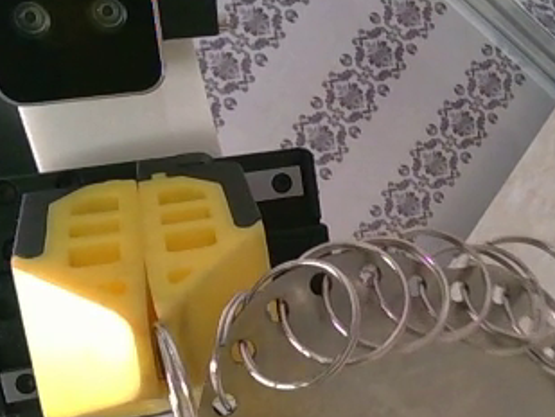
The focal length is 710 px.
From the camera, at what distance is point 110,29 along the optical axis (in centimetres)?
18.5

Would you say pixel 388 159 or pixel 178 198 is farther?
pixel 388 159

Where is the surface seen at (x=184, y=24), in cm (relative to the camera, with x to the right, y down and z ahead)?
(-2.4, -4.8, 19.3)

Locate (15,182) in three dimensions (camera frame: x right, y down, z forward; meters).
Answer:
(-0.067, -0.006, 0.191)

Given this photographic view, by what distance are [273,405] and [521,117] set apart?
0.81m

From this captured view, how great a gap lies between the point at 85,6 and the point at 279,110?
0.65 m

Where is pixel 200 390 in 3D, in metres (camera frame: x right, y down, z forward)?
(-0.014, 0.033, 0.128)

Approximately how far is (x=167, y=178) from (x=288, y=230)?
48 millimetres

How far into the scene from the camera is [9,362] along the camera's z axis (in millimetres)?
203

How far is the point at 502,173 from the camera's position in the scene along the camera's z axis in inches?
34.39

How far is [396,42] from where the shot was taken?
84.2cm

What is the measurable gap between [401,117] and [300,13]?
166mm

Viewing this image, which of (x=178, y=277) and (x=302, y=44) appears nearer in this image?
(x=178, y=277)

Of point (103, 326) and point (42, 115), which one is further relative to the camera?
point (42, 115)

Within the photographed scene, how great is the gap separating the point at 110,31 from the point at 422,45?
2.334ft

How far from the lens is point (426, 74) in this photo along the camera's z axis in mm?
851

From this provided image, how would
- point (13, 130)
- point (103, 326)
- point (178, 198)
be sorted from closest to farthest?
point (103, 326)
point (178, 198)
point (13, 130)

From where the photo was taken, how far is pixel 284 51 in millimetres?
820

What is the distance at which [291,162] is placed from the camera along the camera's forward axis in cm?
21.3

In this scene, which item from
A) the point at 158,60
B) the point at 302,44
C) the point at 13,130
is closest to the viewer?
the point at 158,60

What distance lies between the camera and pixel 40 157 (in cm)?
20.3

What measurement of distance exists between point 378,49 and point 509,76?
0.565 ft

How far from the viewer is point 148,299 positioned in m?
0.13
